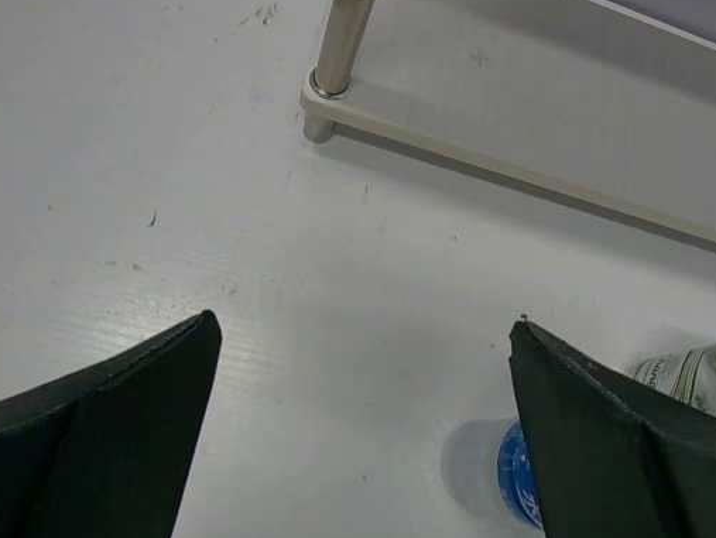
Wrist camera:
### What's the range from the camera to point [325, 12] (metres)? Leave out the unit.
0.501

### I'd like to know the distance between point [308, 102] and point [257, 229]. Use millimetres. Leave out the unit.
103

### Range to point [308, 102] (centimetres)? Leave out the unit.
40.1

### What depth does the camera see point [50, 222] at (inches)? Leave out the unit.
15.7

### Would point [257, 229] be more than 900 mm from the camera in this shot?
no

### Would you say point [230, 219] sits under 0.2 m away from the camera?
no

